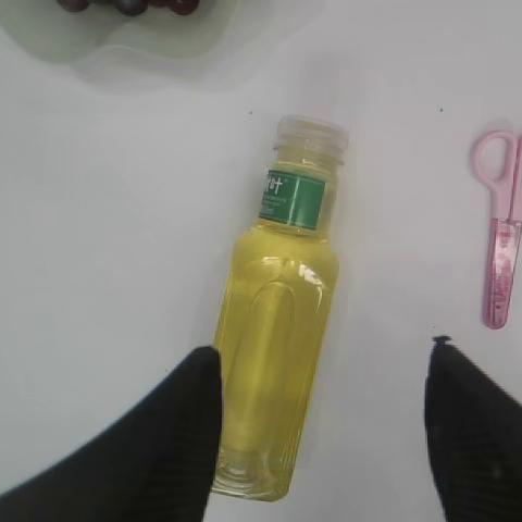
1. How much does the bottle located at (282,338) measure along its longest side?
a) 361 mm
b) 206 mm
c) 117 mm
b
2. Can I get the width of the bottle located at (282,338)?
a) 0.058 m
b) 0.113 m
a
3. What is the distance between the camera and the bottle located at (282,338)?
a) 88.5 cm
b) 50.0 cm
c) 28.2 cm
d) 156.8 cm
c
